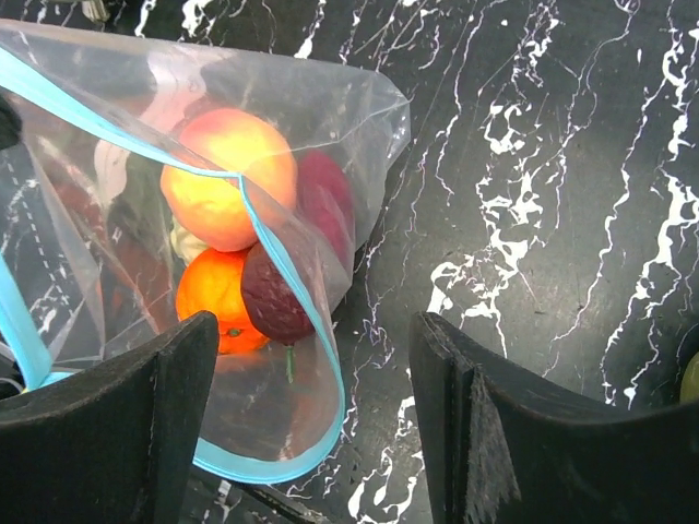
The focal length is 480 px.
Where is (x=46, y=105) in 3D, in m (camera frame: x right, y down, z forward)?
(-0.084, -0.044, 0.129)

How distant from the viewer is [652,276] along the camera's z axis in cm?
33.1

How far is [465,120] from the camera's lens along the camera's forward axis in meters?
0.38

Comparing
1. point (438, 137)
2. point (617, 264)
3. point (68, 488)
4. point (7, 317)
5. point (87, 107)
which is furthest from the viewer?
point (438, 137)

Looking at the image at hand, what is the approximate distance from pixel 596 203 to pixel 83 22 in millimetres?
513

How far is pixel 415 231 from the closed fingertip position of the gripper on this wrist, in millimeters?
235

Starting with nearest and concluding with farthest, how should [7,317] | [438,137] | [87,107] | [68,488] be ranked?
[68,488]
[87,107]
[7,317]
[438,137]

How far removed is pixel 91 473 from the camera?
0.225 ft

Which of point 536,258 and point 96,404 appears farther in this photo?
point 536,258

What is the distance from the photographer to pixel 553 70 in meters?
0.37

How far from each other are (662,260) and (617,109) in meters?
0.12

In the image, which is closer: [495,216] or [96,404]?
[96,404]

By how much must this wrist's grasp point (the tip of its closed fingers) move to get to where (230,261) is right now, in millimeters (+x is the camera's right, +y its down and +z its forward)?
(-51, -19, 103)

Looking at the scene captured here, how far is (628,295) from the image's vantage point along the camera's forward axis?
0.33 meters

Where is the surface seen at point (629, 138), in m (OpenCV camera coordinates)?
(0.204, -0.090, 0.348)

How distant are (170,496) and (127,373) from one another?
0.04 meters

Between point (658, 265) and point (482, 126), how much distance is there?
0.16 metres

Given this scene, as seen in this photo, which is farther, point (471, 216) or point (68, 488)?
point (471, 216)

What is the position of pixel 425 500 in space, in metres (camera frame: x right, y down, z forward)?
(0.055, 0.173, 0.341)

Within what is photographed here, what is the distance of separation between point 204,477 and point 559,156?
376 mm

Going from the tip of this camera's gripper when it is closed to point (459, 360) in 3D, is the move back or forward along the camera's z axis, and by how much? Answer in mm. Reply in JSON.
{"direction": "back", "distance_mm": 49}

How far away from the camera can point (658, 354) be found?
32.3 centimetres

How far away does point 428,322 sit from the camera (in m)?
0.13

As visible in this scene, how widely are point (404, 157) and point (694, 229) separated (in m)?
0.21

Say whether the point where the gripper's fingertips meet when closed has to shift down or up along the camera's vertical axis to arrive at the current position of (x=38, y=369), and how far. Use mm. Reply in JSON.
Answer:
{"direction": "down", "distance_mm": 30}

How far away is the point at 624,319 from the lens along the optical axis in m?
0.33

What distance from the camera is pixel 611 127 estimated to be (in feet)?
1.15
